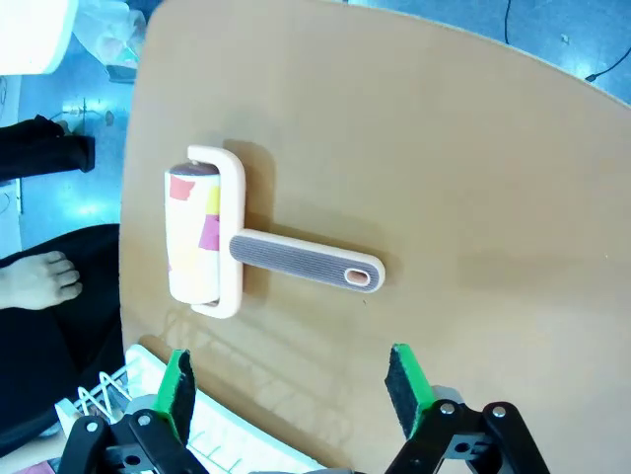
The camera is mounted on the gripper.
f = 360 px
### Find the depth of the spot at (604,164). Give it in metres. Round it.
The spot at (604,164) sits about 0.15 metres away.

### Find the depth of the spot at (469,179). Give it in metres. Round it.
The spot at (469,179) sits about 0.20 metres away.

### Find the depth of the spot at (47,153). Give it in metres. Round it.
The spot at (47,153) sits about 1.12 metres away.

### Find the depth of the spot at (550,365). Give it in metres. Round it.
The spot at (550,365) sits about 0.20 metres away.

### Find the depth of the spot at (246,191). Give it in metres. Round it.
The spot at (246,191) sits about 0.27 metres away.

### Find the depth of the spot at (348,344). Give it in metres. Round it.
The spot at (348,344) sits about 0.27 metres away.

